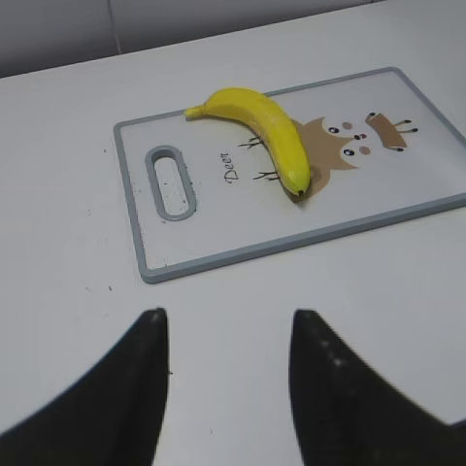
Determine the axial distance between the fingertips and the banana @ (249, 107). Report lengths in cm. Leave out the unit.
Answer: 42.4
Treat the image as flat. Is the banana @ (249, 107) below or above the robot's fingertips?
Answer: above
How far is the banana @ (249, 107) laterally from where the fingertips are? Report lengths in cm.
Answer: 2.6 to the right
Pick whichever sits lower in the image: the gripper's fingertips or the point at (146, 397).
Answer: the point at (146, 397)
